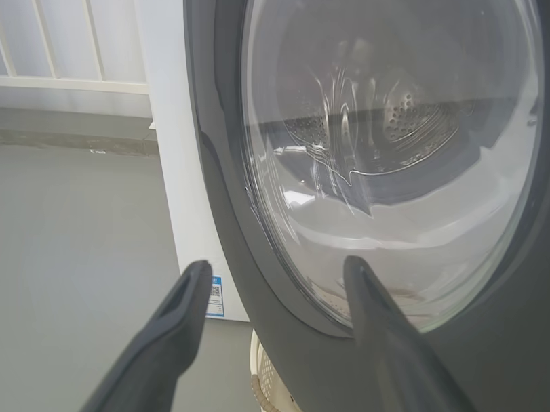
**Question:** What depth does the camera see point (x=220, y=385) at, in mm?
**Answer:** Estimated at 544 millimetres.

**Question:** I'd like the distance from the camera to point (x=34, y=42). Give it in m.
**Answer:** Close to 1.120 metres.

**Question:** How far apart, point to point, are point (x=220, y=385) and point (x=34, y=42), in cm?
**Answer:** Estimated: 124.7 centimetres.

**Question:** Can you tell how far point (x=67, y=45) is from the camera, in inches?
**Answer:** Somewhere near 44.2 inches.

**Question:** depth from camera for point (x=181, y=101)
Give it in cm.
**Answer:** Looks like 42.6 centimetres.

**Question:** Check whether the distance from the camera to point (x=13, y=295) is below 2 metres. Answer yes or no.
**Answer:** Yes

